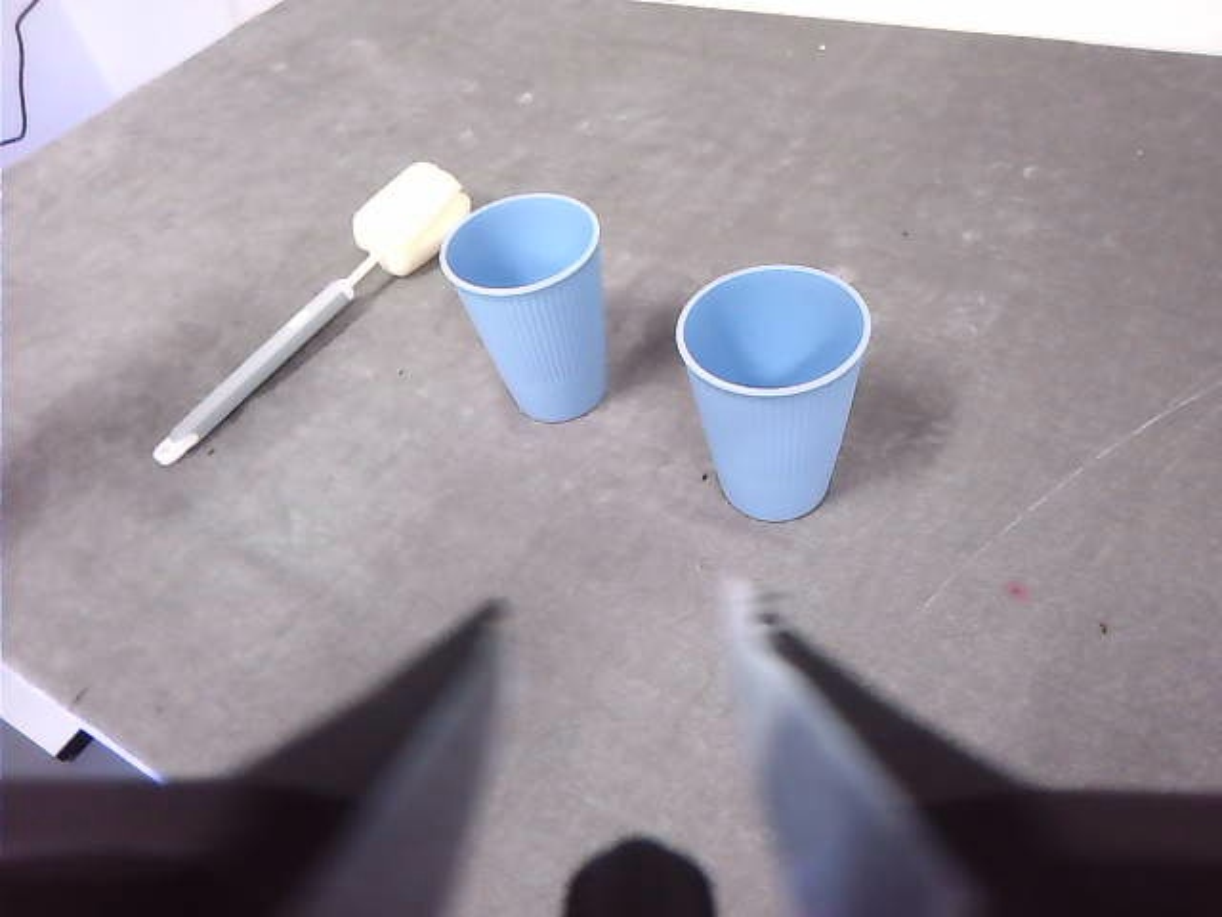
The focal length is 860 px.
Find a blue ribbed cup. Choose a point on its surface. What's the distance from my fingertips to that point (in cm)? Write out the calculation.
Where the fingertips would meet: at (625, 621), depth ≈ 13.4 cm
Blue ribbed cup: at (524, 258), depth ≈ 47.8 cm
Forward = object depth - fingertip depth = 47.8 - 13.4 = 34.4 cm
Right of the fingertips ≈ -5.7 cm
Down from the fingertips ≈ -13.5 cm
Distance = √(forward² + right² + down²) = √(34.4² + (-5.7)² + (-13.5)²) = 37.4 cm
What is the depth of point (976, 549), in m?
0.41
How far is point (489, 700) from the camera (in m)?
0.11
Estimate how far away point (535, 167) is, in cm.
68.0
